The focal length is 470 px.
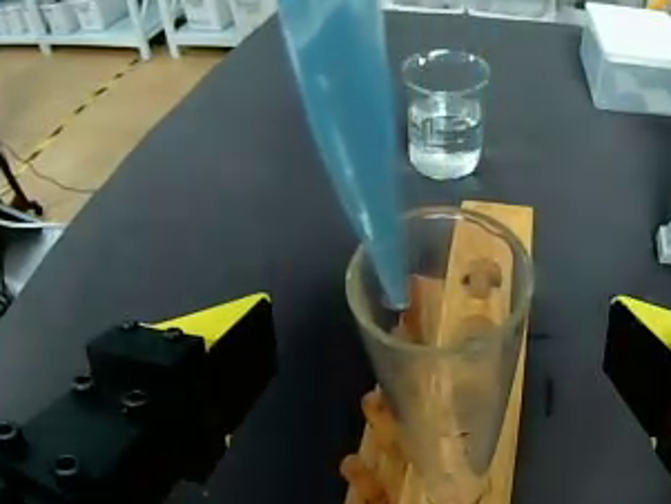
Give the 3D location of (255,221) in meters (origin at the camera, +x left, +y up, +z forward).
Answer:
(0.061, 0.021, 0.357)

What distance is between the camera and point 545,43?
48.3cm

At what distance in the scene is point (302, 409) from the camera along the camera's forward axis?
258 millimetres

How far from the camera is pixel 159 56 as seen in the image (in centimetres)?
233.9

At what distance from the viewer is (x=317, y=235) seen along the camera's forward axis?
1.119 feet

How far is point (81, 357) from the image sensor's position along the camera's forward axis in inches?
11.61

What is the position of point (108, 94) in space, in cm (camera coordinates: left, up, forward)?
(122.1, 71.7, 215.6)

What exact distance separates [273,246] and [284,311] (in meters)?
0.06

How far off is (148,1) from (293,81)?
2.42m

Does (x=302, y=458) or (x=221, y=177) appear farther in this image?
(x=221, y=177)

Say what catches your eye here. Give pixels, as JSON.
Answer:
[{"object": "test tube", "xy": [435, 400]}]

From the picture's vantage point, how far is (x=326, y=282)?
1.026 ft

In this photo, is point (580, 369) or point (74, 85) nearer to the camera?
point (580, 369)

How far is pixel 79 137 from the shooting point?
6.344 feet

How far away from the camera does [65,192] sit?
1678mm

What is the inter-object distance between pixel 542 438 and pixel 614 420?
0.136 feet

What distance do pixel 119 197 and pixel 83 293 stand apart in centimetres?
10.4

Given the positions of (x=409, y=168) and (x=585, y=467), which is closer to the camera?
(x=585, y=467)
